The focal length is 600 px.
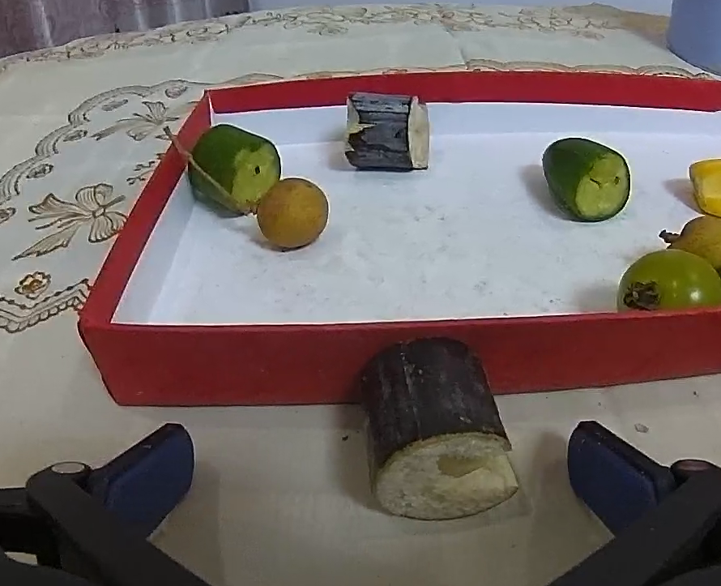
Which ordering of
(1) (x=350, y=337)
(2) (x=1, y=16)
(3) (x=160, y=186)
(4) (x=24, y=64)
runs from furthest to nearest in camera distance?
(2) (x=1, y=16), (4) (x=24, y=64), (3) (x=160, y=186), (1) (x=350, y=337)

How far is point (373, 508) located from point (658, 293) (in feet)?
0.33

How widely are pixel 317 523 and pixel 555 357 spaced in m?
0.08

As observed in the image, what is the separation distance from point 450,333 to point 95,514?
0.10 m

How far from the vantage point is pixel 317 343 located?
0.507 ft

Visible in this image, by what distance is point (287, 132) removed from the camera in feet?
1.01

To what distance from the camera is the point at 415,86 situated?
30.1 cm

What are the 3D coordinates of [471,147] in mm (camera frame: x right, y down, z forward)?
(56, -73, 297)

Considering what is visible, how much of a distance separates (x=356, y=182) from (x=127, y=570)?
22.4 centimetres

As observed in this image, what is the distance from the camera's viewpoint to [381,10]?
566 mm

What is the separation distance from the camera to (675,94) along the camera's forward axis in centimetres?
29.9

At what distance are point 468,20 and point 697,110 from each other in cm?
29.5

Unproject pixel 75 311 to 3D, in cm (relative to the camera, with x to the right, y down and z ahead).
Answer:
(-10.9, 0.7, 21.4)

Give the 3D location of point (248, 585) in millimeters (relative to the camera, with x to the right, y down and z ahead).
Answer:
(-27, 68, 129)

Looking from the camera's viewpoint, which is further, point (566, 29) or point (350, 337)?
point (566, 29)

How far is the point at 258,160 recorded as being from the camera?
24.7 cm

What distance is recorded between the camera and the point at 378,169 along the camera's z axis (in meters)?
0.28

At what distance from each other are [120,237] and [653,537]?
0.18m

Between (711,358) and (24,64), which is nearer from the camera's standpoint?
(711,358)

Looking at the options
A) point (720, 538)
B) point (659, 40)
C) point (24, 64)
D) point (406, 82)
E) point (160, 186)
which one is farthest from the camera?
point (24, 64)

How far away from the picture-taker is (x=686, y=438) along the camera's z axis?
153mm

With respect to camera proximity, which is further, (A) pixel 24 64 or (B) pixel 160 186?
(A) pixel 24 64

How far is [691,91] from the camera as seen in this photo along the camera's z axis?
0.30 m
